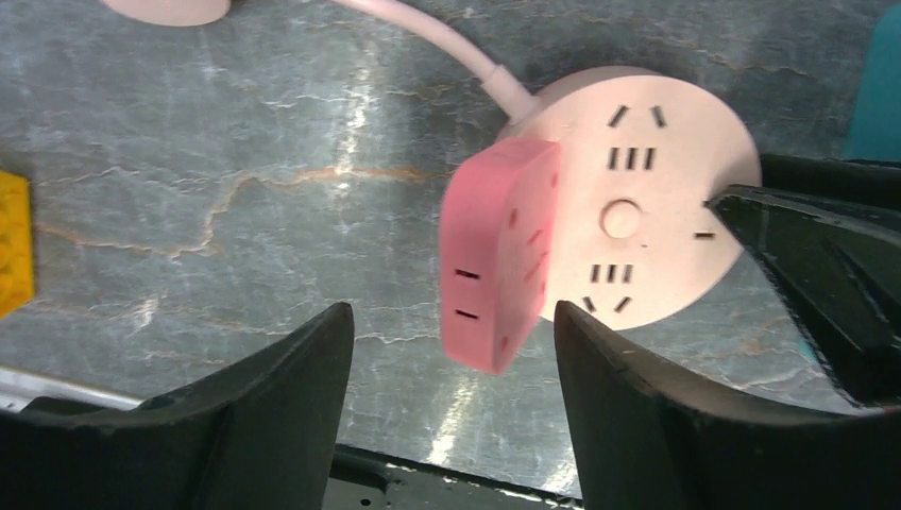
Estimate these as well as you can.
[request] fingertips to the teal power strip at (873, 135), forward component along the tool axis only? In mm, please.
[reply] 58 millimeters
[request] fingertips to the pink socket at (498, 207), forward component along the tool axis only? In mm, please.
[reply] 9 millimeters
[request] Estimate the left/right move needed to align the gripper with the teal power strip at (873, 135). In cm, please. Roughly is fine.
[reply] 15 centimeters right
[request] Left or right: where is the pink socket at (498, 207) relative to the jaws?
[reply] right
